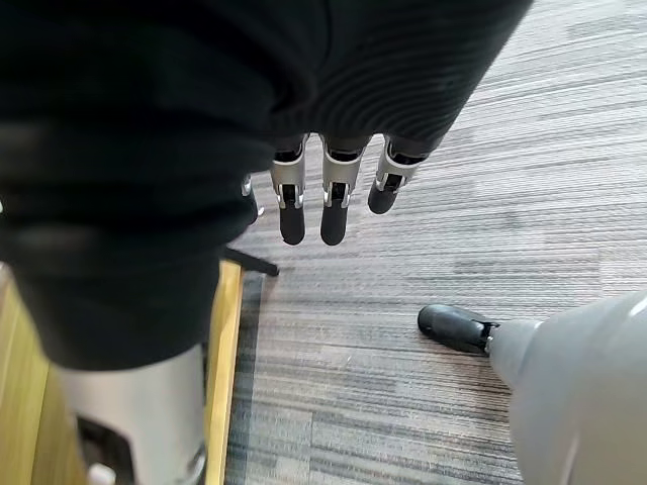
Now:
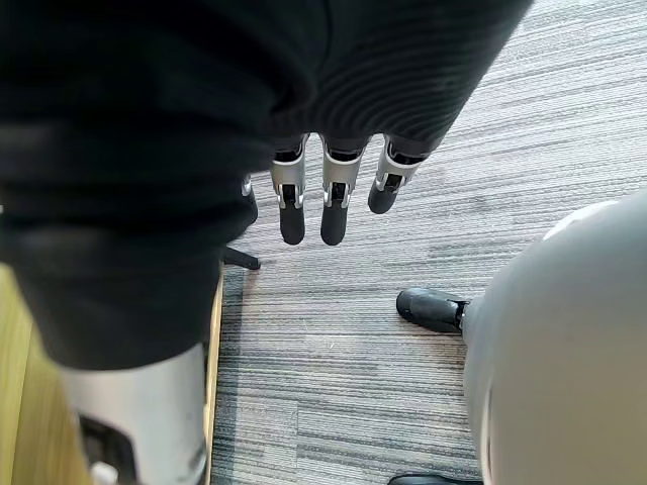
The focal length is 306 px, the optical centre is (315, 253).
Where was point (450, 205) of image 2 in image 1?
[479, 220]
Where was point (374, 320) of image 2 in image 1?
[393, 335]
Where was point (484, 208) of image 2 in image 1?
[515, 225]
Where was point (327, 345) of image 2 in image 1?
[343, 357]
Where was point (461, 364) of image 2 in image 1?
[483, 386]
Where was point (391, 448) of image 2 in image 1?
[407, 467]
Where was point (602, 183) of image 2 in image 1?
[642, 205]
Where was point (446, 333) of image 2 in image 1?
[468, 354]
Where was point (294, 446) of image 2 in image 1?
[307, 458]
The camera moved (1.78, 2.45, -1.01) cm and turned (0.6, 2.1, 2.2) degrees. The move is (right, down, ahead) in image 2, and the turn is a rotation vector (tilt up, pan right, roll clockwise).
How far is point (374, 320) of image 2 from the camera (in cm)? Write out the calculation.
Match in image 1: (393, 335)
Lens distortion: small
Without the rotation = (393, 335) rotated by (-0.6, -2.1, -2.2) degrees = (384, 335)
Shift in y = 335 - 320 = 15 px
Pixels from centre = 335 - 253 = 82 px
Depth = (focal length * move down - pixels from centre * move ahead) / shift = (306 * 2.45 - 82 * (-1.01)) / 15 = (749.7 - (-82.82)) / 15 = 832.52 / 15 = 55.5 cm
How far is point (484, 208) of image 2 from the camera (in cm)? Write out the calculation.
Match in image 1: (515, 225)
Lens distortion: small
Without the rotation = (515, 225) rotated by (-0.6, -2.1, -2.2) degrees = (498, 222)
Shift in x = 498 - 484 = 14 px
Pixels from centre = 498 - 315 = 183 px
Depth = (focal length * move right - pixels from centre * move ahead) / shift = (306 * 1.78 - 183 * (-1.01)) / 14 = (544.68 - (-184.83)) / 14 = 729.51 / 14 = 52.1 cm
